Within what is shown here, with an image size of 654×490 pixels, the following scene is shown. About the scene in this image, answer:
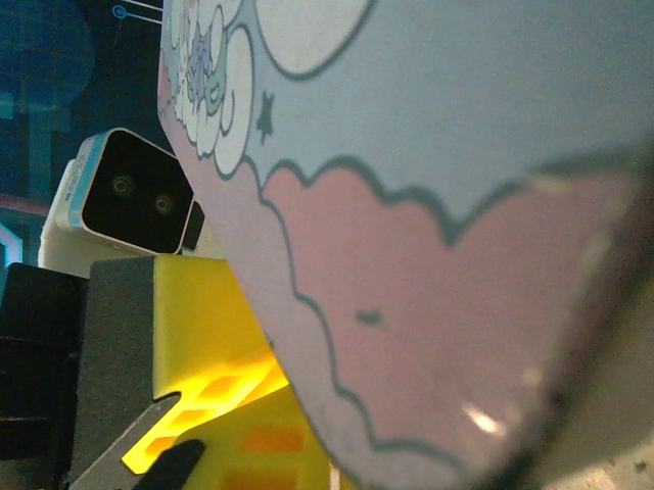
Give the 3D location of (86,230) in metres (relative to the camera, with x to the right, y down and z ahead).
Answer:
(-0.089, -0.007, 0.146)

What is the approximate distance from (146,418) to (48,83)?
2.051ft

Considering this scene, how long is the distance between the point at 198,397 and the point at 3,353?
0.217ft

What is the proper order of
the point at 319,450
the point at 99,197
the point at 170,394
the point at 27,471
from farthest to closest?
the point at 99,197
the point at 27,471
the point at 170,394
the point at 319,450

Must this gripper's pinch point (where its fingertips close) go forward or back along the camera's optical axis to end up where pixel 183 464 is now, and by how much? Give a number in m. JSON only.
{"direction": "back", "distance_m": 0.035}

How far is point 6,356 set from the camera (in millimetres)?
110

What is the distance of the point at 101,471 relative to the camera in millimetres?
90

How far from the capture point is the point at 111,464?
0.296 feet

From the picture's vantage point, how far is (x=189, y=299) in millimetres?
92

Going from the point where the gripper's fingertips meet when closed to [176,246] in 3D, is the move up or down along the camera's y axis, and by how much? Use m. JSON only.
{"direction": "up", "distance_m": 0.036}

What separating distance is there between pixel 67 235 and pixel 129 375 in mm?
89

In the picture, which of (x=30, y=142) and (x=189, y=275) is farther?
(x=30, y=142)

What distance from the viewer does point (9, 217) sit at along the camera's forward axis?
1.742 ft

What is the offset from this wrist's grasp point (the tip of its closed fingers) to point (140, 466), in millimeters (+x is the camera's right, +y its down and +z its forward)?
(-47, 18, 2)

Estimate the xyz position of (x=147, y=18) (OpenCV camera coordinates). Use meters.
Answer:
(-0.268, -0.342, 0.586)

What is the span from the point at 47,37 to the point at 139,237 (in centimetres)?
55.5

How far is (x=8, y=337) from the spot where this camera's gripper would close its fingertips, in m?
0.092

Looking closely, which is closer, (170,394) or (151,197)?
(170,394)

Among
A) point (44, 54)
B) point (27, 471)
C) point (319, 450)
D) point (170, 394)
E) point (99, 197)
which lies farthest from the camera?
point (44, 54)

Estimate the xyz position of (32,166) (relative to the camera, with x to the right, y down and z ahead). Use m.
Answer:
(-0.403, -0.112, 0.538)

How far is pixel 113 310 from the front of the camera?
0.101 metres

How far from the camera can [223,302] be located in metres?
0.093

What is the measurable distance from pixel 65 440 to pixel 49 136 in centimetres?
57.3

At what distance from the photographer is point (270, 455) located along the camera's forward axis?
60mm

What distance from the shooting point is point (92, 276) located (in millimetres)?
112

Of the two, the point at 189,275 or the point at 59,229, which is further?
the point at 59,229

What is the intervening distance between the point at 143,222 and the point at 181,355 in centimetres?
9.7
